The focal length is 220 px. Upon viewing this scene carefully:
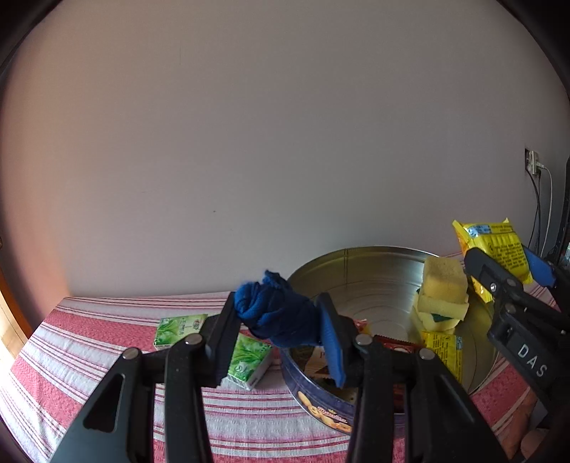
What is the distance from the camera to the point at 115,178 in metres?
0.283

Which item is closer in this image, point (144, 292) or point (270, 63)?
point (270, 63)

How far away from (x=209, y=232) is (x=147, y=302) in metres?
0.182

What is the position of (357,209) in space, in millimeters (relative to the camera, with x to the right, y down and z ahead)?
(127, -55, 331)

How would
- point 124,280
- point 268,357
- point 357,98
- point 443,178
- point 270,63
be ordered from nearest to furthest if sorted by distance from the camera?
1. point 268,357
2. point 270,63
3. point 357,98
4. point 443,178
5. point 124,280

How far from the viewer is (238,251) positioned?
346 mm

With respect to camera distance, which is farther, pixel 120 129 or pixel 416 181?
pixel 416 181

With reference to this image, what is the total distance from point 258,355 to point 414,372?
6.75 inches

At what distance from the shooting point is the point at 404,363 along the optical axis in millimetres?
66

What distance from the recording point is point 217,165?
292 mm

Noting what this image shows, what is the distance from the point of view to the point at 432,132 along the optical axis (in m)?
0.281

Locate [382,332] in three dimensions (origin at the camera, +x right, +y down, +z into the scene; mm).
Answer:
(130, 111, 236)

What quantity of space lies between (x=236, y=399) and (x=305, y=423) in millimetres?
73

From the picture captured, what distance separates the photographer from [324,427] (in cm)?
14.0

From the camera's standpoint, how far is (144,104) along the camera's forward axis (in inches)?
9.47

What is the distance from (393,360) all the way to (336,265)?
257 millimetres

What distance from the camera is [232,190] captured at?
308 mm

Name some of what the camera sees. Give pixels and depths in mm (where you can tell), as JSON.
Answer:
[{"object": "red-and-white striped woven tablecloth", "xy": [89, 360]}, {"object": "balled dark-blue sock", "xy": [274, 313], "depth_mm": 101}, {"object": "round blue metal biscuit tin", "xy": [320, 409], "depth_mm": 135}]
